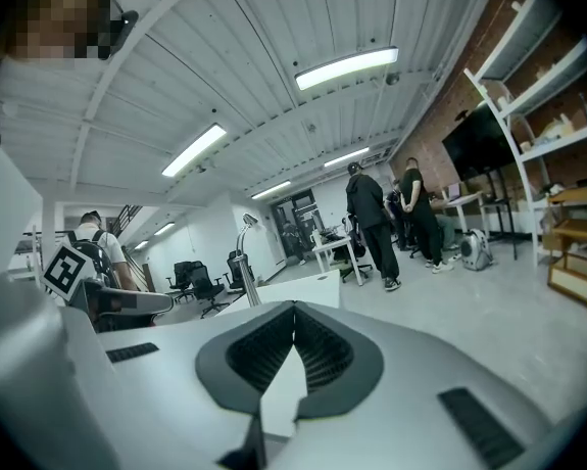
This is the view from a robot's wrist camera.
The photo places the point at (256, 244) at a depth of 4.33 metres.
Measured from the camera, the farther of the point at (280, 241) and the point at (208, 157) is the point at (280, 241).
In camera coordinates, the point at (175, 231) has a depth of 4.36 metres.
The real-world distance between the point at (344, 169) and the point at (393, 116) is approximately 2.11 metres.
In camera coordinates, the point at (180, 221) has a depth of 4.29 metres.
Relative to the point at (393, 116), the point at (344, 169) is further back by 1.94 metres.
